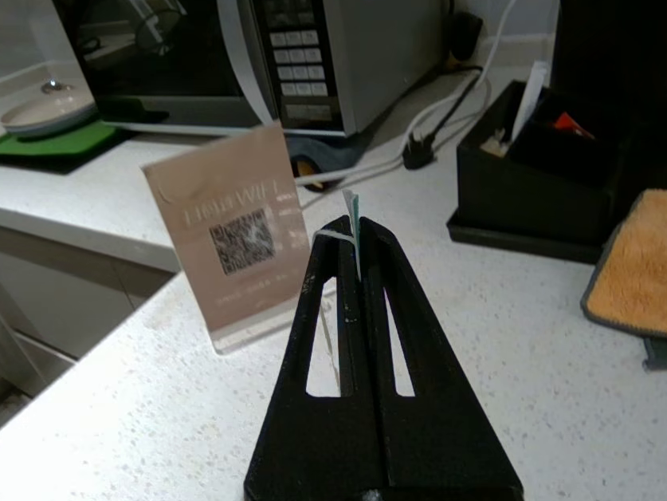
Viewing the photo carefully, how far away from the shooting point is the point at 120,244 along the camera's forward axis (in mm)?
611

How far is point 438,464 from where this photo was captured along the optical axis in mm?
69

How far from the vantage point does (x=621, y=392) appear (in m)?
0.32

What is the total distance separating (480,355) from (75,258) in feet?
2.04

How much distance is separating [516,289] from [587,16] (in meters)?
0.28

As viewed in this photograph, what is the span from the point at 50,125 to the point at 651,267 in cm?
91.7

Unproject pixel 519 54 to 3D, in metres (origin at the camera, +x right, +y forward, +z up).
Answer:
(0.287, 0.817, 0.305)

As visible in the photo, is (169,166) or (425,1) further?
(425,1)

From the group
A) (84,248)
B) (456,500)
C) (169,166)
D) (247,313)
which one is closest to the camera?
(456,500)

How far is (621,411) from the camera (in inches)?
12.32

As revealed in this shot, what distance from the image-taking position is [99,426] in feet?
1.20

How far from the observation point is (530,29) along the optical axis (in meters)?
0.80

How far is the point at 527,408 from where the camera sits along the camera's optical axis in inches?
12.76

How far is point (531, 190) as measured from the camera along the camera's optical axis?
1.353 ft

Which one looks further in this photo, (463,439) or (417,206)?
(417,206)

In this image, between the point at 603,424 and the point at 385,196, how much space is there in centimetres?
31.9

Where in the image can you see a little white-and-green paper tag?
[352,211]

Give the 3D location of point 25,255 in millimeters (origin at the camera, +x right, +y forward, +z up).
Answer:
(-517, 838, -8)
